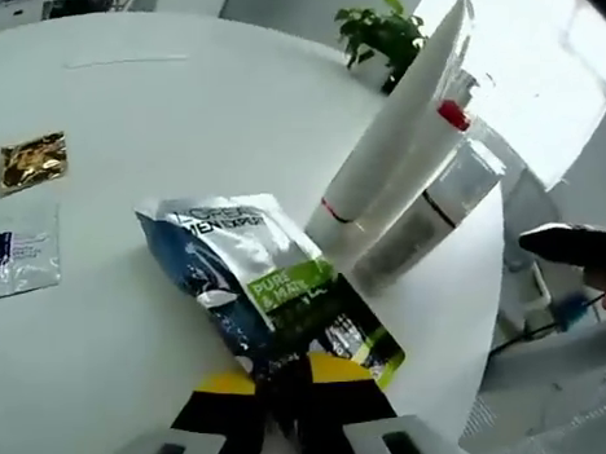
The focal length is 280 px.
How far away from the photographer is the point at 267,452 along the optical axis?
95mm

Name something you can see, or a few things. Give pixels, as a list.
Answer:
- small gold foil sachet (30, 162)
- glossy blue-and-green pouch (259, 278)

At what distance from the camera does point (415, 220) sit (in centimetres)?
14.6

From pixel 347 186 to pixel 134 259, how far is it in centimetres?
12.9

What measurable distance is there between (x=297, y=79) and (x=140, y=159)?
406 millimetres

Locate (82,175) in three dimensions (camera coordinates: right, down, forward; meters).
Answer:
(-0.152, -0.038, 0.143)

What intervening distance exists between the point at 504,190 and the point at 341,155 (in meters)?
2.217

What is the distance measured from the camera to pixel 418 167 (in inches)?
7.13

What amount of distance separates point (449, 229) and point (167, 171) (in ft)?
0.627

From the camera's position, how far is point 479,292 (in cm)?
27.0

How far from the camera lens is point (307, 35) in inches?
91.23

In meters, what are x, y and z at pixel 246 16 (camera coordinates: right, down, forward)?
(-0.591, -2.489, 2.477)

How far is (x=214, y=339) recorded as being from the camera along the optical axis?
123mm

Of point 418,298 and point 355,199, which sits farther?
point 418,298

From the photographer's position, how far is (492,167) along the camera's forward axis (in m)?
0.117

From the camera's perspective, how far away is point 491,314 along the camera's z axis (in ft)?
0.833

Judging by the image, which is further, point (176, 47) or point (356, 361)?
point (176, 47)

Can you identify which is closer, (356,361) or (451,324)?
(356,361)
